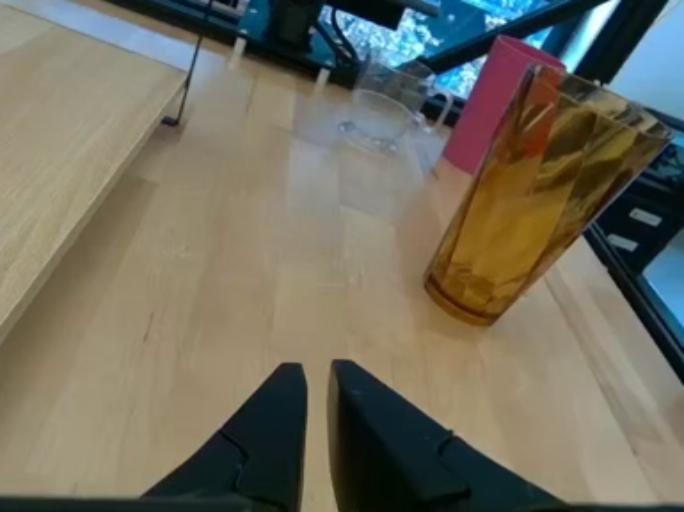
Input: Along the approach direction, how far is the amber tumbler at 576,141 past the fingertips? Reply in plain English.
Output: Ignoring sideways offset, the amber tumbler at 576,141 is ahead of the fingertips along the gripper's pointing direction by 23.2cm.
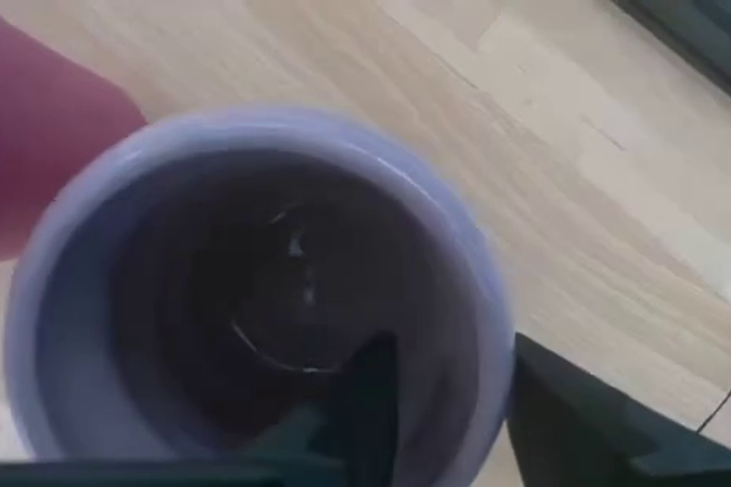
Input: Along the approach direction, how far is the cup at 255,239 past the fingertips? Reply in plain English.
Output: Ignoring sideways offset, the cup at 255,239 is ahead of the fingertips along the gripper's pointing direction by 5.0cm.
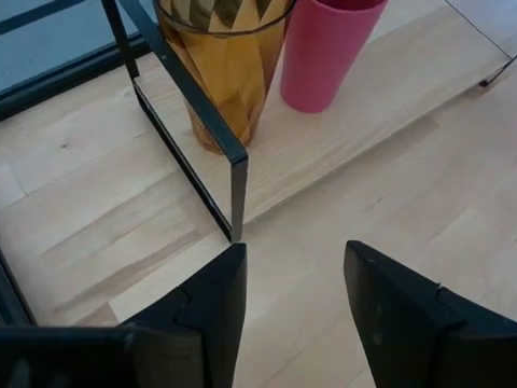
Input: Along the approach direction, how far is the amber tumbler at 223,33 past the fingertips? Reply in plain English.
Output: Ignoring sideways offset, the amber tumbler at 223,33 is ahead of the fingertips along the gripper's pointing direction by 11.4cm.
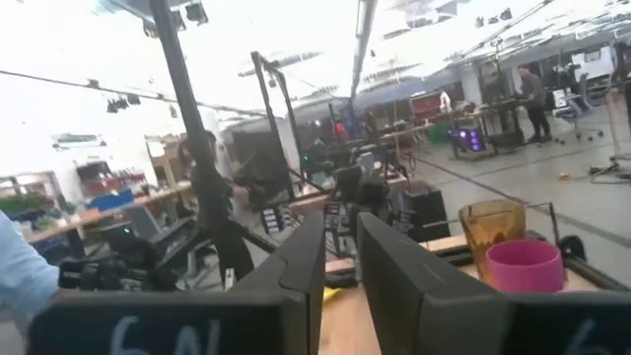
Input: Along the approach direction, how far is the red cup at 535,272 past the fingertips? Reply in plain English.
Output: Ignoring sideways offset, the red cup at 535,272 is ahead of the fingertips along the gripper's pointing direction by 21.4cm.
